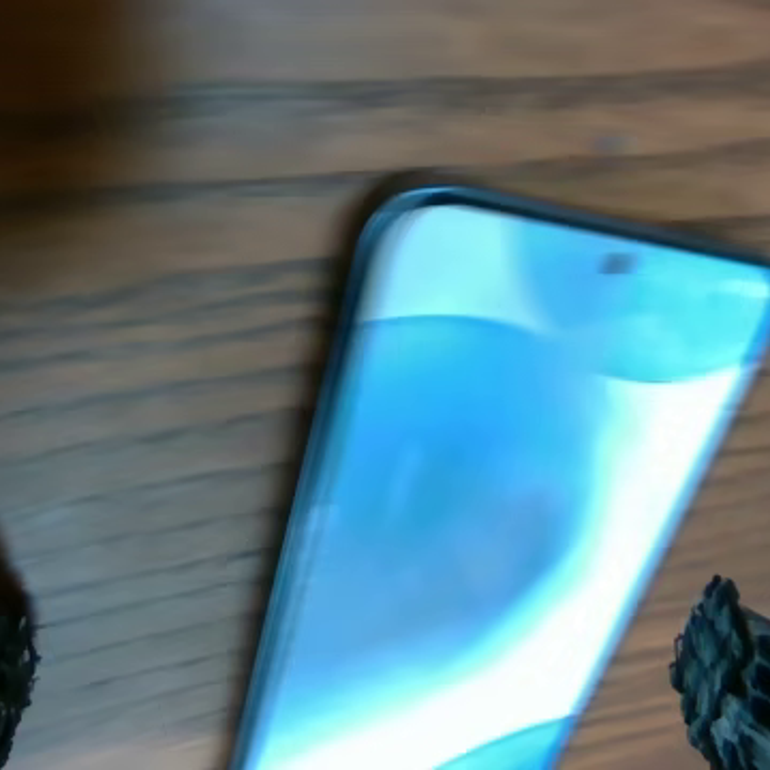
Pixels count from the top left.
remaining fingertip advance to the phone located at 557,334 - 2.4 centimetres
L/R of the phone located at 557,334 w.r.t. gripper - right
